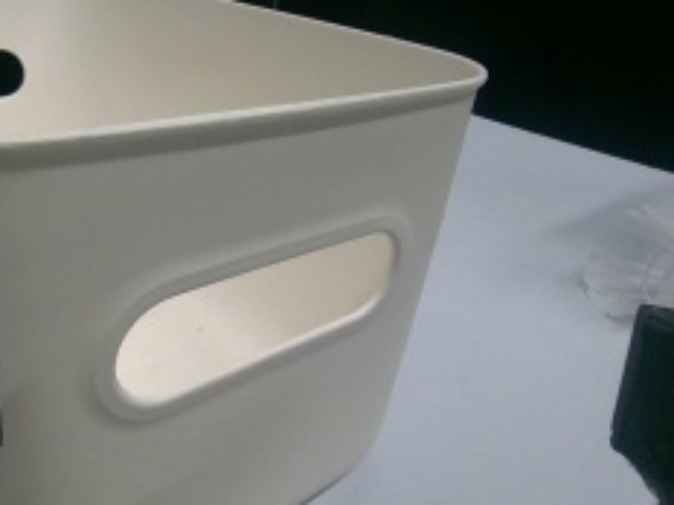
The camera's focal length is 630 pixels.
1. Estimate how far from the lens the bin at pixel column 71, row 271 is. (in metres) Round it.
0.11 m
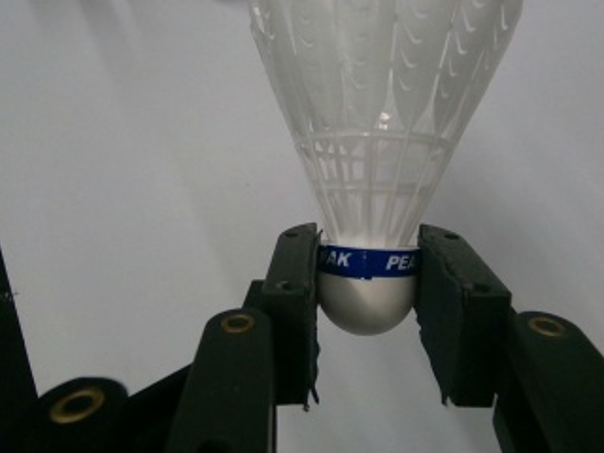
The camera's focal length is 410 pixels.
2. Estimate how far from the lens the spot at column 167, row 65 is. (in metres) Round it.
0.26 m
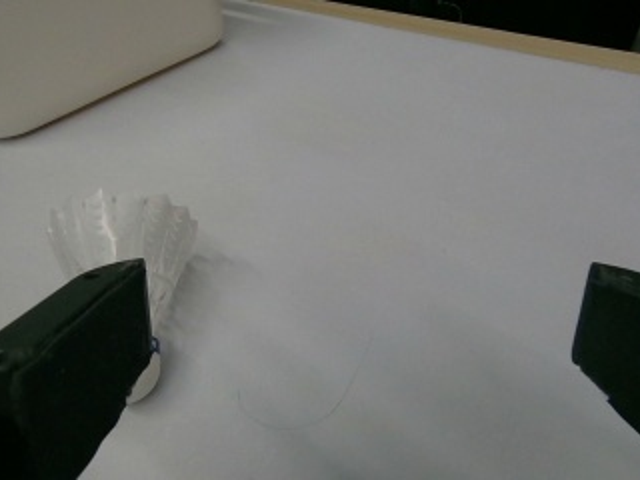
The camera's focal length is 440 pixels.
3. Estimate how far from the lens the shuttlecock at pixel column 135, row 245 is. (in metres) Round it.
0.17 m
